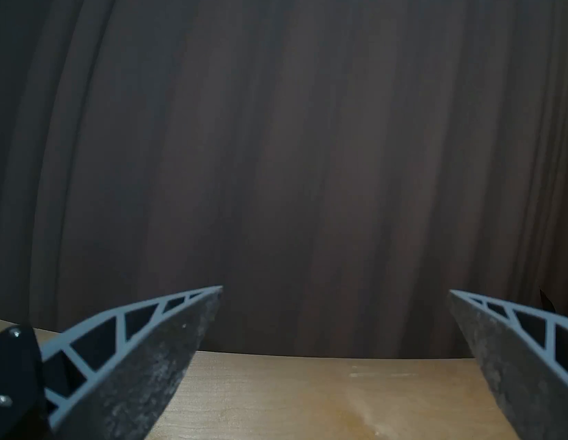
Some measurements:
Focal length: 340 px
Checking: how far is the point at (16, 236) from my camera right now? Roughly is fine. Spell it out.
Eight hundred forty-seven millimetres.

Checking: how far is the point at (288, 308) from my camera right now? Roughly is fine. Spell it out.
One thousand forty-nine millimetres.

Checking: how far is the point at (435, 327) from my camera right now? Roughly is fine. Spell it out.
One thousand eighty-nine millimetres.

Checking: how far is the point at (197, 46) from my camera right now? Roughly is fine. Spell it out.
Eight hundred eighty-eight millimetres.

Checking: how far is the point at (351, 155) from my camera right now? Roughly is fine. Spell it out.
Nine hundred ninety-seven millimetres.

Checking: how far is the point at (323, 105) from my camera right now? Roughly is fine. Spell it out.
Nine hundred seventy-six millimetres.

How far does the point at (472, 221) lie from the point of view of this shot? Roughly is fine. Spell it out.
One thousand forty-seven millimetres.

